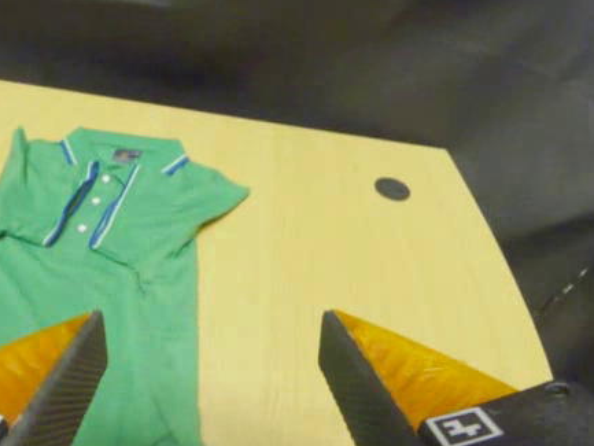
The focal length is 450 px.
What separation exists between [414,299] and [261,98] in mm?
451

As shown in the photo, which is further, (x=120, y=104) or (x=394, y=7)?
(x=120, y=104)

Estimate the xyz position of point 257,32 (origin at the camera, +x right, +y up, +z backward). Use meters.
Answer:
(-0.054, 0.325, -0.609)

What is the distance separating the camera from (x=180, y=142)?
0.594 meters

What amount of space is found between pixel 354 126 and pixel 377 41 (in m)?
0.178

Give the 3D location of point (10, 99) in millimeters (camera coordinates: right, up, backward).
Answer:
(-464, 210, -581)

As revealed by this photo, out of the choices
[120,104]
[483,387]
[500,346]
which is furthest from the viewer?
[120,104]

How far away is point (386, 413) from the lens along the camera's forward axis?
100 mm

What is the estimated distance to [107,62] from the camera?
65.4cm

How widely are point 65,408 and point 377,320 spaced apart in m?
0.365

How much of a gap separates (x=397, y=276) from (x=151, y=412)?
11.99 inches

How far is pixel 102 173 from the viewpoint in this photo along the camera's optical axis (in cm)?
50.2

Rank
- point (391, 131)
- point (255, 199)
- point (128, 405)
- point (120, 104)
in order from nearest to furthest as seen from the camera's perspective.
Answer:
point (128, 405) < point (255, 199) < point (120, 104) < point (391, 131)

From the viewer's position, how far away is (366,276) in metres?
0.481

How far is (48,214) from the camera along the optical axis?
1.376 ft

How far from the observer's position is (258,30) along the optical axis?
0.608 metres

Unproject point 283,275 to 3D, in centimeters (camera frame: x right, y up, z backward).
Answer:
(-1.3, -6.2, -45.5)

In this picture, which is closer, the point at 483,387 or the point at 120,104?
the point at 483,387

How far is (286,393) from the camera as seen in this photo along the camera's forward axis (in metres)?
0.347

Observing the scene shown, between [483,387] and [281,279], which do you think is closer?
[483,387]

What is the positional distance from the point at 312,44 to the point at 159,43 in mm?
247

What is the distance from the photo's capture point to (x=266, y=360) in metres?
0.368
